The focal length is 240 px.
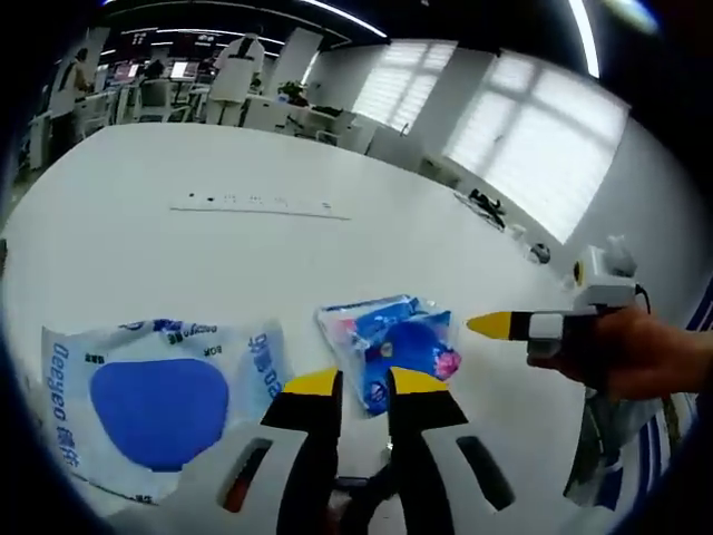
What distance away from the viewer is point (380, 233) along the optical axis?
1.343 ft

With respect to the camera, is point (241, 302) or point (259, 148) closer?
point (241, 302)

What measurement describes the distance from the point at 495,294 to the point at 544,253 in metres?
1.148

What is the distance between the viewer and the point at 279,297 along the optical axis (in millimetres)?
213

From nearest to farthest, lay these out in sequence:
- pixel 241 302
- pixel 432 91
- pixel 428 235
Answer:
pixel 241 302, pixel 428 235, pixel 432 91

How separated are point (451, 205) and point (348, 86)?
445.5cm

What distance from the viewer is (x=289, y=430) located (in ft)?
0.201

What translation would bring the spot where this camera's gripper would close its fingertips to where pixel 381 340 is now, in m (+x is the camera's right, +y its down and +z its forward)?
(0.016, 0.010, 0.061)

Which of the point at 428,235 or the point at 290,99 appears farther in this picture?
the point at 290,99

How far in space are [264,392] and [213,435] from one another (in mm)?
48

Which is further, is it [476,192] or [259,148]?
[476,192]

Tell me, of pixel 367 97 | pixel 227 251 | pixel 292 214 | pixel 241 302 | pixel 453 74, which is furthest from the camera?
pixel 367 97

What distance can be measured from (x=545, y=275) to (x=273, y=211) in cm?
116.8

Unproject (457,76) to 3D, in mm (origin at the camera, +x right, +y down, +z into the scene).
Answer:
(1234, -2525, 2202)

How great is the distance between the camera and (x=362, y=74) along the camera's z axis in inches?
137.69

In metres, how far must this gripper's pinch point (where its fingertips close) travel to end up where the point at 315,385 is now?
0.038

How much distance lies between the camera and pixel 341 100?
12.920ft

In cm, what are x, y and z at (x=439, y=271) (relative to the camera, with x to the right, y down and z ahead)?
(13.0, 0.9, 39.6)

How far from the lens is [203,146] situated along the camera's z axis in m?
0.408

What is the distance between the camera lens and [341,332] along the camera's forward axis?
200 millimetres

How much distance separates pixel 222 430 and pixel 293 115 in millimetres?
3391

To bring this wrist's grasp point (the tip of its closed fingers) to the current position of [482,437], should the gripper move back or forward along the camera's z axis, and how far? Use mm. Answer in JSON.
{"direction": "back", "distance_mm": 74}

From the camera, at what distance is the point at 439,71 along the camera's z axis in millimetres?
2406

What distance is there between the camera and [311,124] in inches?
111.41

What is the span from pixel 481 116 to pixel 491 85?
1.610ft

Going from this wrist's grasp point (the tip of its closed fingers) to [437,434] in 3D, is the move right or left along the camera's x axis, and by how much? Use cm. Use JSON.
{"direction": "right", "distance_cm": 2.4}

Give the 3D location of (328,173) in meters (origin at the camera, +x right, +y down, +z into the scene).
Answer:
(-0.092, -0.235, 0.561)
